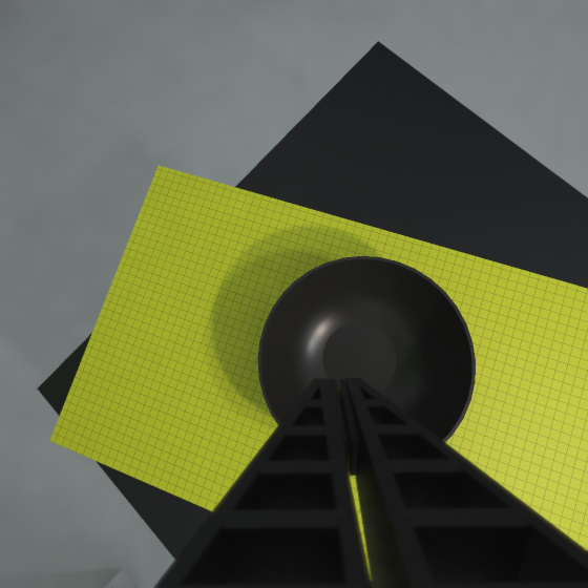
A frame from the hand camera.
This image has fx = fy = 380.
1. The spot at pixel (579, 196) is how far from the camera?
41.6 cm
2. camera to the bowl at (371, 340) distance pls
41.5 cm
3. Depth estimate for the spot at pixel (37, 165), please.
159.6 cm
4. what's the gap in depth from the spot at pixel (267, 288) to the spot at pixel (45, 572)
91.1 cm
5. Is it the case that the spot at pixel (11, 303) lies farther from the camera than the spot at pixel (425, 215)? Return a boolean.
true
6. What's the camera depth reading for the spot at pixel (495, 70)?
142.5 cm
